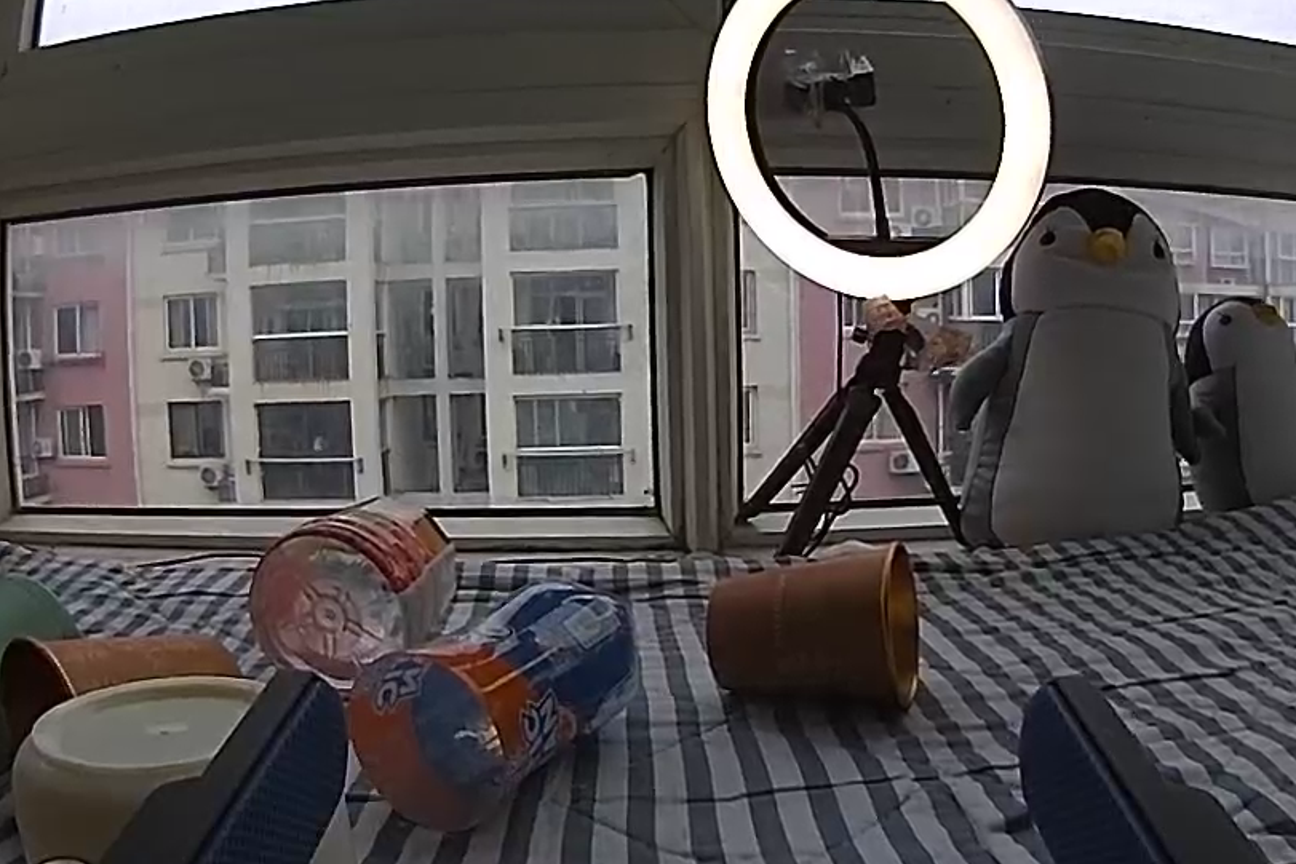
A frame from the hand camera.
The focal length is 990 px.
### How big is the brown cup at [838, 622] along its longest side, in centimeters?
9.5 centimetres

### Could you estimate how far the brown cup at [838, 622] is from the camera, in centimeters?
40.3 centimetres

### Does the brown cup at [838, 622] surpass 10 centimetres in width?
No

